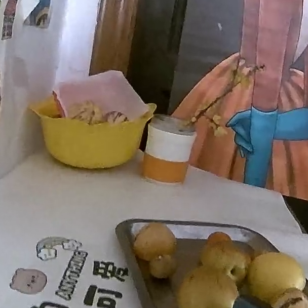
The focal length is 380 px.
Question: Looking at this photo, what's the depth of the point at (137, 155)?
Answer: The depth is 0.767 m.

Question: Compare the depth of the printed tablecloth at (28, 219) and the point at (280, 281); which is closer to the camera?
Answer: Closer: the point at (280, 281)

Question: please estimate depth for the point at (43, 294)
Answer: Looks like 0.303 m.

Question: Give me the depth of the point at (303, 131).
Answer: Estimated at 0.965 m.

